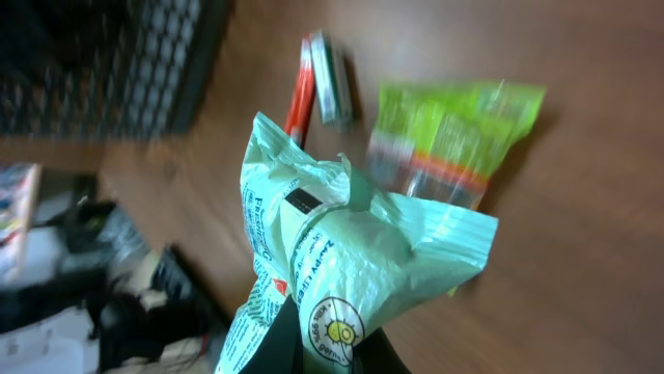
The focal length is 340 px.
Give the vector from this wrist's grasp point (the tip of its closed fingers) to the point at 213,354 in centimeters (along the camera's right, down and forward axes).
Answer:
(-16.3, 20.3, 37.6)

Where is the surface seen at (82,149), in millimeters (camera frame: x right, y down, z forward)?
(-572, -85, 774)

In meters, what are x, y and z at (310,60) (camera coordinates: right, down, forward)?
(-0.022, -0.151, 0.405)

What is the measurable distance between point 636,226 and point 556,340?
10.1cm

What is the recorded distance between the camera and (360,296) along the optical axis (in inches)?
2.77

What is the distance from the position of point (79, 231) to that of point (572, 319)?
8.556 ft

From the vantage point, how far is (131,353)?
379 millimetres

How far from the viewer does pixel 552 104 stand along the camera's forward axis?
0.263 meters

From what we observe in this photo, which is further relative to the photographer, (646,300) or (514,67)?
(514,67)

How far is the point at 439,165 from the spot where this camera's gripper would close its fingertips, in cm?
22.4

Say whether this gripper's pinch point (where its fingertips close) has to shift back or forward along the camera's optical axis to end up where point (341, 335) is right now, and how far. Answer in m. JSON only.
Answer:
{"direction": "back", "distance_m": 0.026}

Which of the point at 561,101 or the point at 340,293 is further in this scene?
the point at 561,101

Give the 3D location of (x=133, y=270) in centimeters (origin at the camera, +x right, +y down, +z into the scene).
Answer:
(-136.3, 59.0, 232.9)

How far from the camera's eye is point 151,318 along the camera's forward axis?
42.5 centimetres

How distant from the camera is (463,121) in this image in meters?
0.280

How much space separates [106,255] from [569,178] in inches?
102.89

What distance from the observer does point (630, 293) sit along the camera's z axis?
23.2cm

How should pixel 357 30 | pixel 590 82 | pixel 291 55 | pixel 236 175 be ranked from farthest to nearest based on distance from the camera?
pixel 236 175 > pixel 291 55 > pixel 357 30 > pixel 590 82

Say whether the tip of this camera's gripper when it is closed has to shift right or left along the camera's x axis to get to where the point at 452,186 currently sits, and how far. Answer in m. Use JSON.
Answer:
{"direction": "right", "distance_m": 0.103}

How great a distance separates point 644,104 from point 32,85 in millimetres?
593

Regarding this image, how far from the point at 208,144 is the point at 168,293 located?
0.836 ft

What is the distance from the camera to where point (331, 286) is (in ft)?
0.237

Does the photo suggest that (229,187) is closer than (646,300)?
No

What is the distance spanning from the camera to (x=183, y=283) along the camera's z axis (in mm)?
534

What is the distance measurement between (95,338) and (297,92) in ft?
1.178

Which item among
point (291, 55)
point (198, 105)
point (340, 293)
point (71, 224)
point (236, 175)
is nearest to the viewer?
point (340, 293)

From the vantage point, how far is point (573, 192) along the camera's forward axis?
9.98 inches
